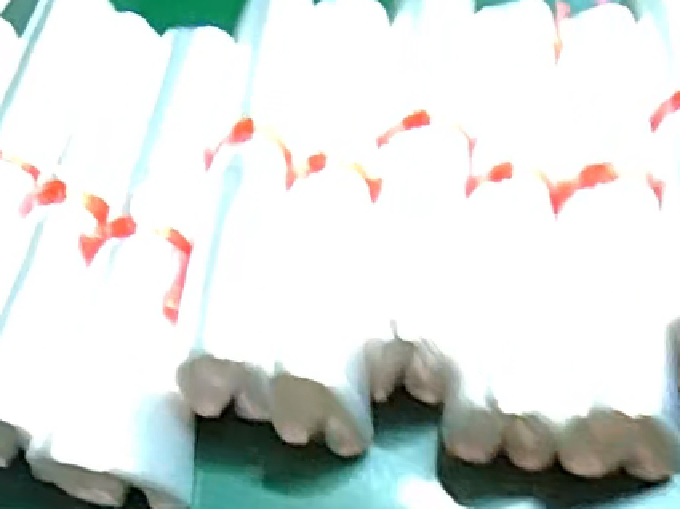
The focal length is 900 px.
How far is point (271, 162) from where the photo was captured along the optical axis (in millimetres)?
375

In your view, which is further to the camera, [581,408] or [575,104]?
[575,104]

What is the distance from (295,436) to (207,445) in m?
0.037

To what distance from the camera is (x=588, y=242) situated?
1.181 feet

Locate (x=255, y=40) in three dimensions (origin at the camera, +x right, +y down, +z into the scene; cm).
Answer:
(-3.9, -9.8, 40.8)

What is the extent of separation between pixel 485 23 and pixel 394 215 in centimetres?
11.6

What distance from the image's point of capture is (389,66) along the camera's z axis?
411 mm

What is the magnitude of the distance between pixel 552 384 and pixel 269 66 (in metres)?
0.185

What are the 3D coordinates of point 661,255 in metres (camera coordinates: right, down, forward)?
(0.122, 0.000, 0.349)

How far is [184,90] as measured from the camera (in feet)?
1.293

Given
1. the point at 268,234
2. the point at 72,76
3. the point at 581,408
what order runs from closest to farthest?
the point at 581,408, the point at 268,234, the point at 72,76

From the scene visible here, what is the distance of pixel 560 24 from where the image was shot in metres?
0.423

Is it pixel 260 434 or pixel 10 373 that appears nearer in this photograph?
pixel 10 373

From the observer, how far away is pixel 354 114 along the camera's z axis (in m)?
0.396

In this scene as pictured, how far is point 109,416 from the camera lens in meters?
0.326

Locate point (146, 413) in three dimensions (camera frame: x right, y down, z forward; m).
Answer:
(-0.073, 0.060, 0.335)

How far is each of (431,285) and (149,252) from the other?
0.112 metres

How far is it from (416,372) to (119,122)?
6.50 inches

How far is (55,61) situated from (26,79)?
15 millimetres

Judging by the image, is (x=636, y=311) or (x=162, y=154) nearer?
(x=636, y=311)

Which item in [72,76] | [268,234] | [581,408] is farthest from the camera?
[72,76]

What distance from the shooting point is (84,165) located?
372 millimetres

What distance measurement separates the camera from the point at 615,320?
0.341m
